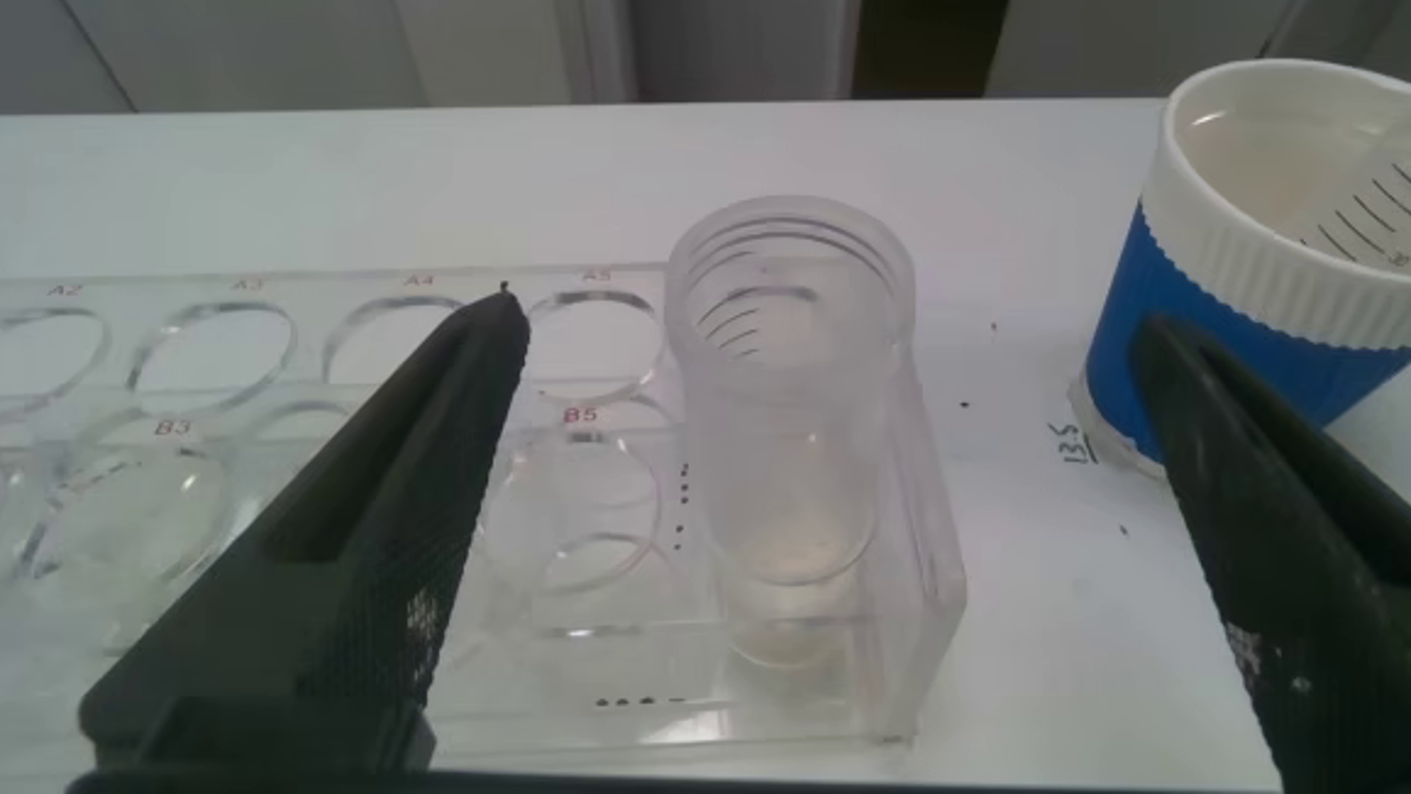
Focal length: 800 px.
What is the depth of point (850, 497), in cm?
12.6
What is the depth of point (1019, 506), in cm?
20.9
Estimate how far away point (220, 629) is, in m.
0.067
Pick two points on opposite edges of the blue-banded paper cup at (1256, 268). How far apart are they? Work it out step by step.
Actual size ≈ 8.1 cm
Edges: (1169, 103), (1335, 418)
Apparent size = √((1335 - 1169)² + (418 - 103)²) = 356 px
